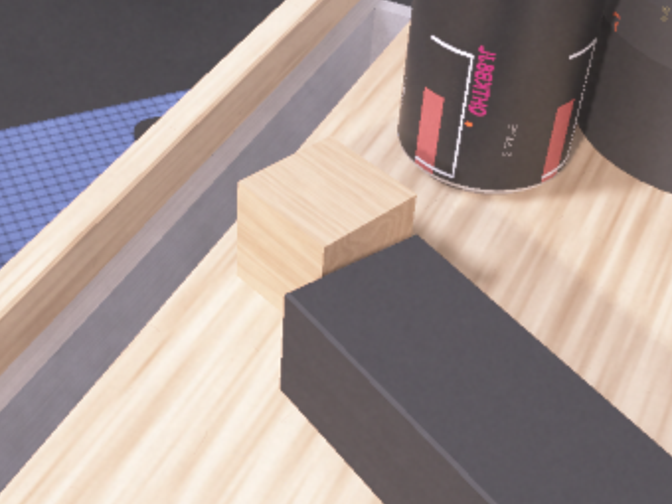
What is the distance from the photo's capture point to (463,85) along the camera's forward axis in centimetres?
32.5

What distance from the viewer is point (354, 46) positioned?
0.487m

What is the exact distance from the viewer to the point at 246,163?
0.422m

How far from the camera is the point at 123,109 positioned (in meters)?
1.013

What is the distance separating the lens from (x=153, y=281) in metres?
0.383

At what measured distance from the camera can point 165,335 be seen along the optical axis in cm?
30.0

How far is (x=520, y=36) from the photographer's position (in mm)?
311

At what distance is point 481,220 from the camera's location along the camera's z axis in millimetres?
342
